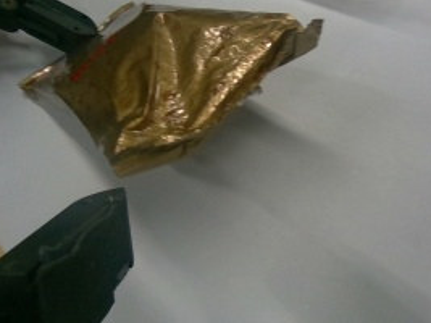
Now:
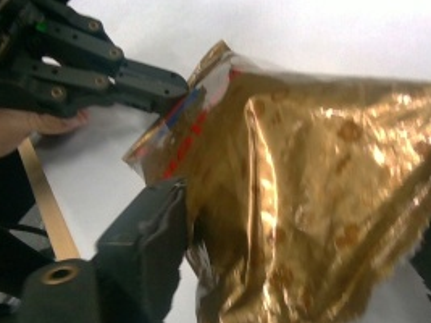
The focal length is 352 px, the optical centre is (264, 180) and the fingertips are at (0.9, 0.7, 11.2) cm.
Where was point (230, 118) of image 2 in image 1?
[140, 26]
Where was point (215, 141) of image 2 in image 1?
[127, 40]
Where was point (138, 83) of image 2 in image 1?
[48, 14]
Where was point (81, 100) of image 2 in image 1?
out of view
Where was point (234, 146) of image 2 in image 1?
[143, 41]
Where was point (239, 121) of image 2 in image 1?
[148, 27]
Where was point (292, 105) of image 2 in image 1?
[189, 19]
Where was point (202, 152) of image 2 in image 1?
[113, 51]
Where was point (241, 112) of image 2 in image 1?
[150, 21]
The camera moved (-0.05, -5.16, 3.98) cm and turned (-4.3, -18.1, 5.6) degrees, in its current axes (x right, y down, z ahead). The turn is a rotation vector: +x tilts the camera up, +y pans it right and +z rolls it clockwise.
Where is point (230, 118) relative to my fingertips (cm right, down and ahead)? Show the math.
Same point in image 1: (140, 26)
Lens distortion: small
Corrected for the turn = (140, 26) rotated by (4.3, 18.1, -5.6) degrees = (239, 12)
Parallax in y = 12 − 118 = -106 px
Pixels from centre = 12 − 180 = -168 px
Depth = (focal length × move down − pixels from centre × move ahead) ÷ parallax = (352 × (-5.16) − (-168) × 3.98) ÷ (-106) = (-1816.32 − (-668.64)) ÷ (-106) = -1147.68 ÷ (-106) = 10.8 cm
Right of the camera = (x − centre x) × depth ÷ focal length = (230 − 264) × 10.8 ÷ 352 = -1.0 cm
Down from the camera = (y − centre y) × depth ÷ focal length = (118 − 180) × 10.8 ÷ 352 = -1.9 cm
From the fingertips = (right, down, depth) − fingertips = (-1.0, -1.9, 10.8) − (0.9, 0.7, 11.2) = (-1.9, -2.6, -0.4) cm
If I closed now, would that point be between the fingertips? no
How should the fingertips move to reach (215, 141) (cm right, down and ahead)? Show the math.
Same point in image 1: (127, 40)
Lens distortion: small
Corrected for the turn = (127, 40) rotated by (4.3, 18.1, -5.6) degrees = (229, 28)
Parallax in y = 28 − 141 = -113 px
Pixels from centre = 28 − 180 = -152 px
Depth = (focal length × move down − pixels from centre × move ahead) ÷ parallax = (352 × (-5.16) − (-152) × 3.98) ÷ (-113) = (-1816.32 − (-604.96)) ÷ (-113) = -1211.36 ÷ (-113) = 10.7 cm
Right of the camera = (x − centre x) × depth ÷ focal length = (215 − 264) × 10.7 ÷ 352 = -1.5 cm
Down from the camera = (y − centre y) × depth ÷ focal length = (141 − 180) × 10.7 ÷ 352 = -1.2 cm
From the fingertips = (right, down, depth) − fingertips = (-1.5, -1.2, 10.7) − (0.9, 0.7, 11.2) = (-2.4, -1.9, -0.5) cm
If I closed now, would that point be between the fingertips? no
